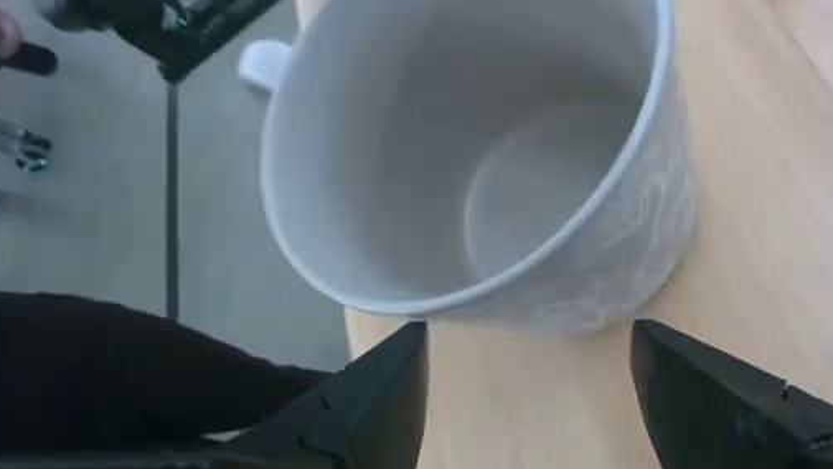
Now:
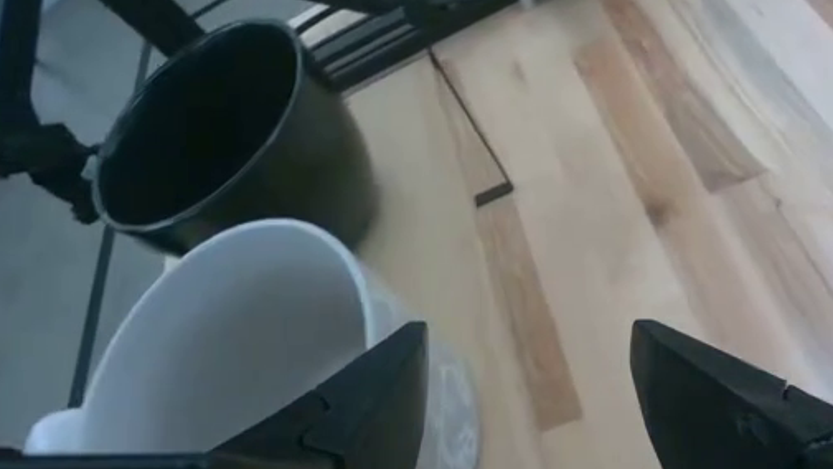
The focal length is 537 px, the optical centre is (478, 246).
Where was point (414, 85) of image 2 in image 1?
out of view
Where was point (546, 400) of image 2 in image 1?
hidden
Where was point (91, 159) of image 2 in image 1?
[167, 9]
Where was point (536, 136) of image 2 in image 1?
out of view
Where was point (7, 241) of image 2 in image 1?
[80, 177]
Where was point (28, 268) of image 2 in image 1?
[104, 198]
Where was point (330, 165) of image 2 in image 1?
out of view
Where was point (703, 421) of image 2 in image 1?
on the gripper
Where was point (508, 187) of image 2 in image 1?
out of view
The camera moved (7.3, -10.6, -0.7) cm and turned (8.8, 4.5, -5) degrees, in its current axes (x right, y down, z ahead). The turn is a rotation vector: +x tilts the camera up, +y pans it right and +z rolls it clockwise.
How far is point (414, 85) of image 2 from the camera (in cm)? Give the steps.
In image 1: out of view, so can't triangulate
Depth by eye ≈ 31.1 cm
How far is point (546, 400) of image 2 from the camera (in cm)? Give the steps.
In image 1: hidden, so can't triangulate
Depth by eye ≈ 35.1 cm
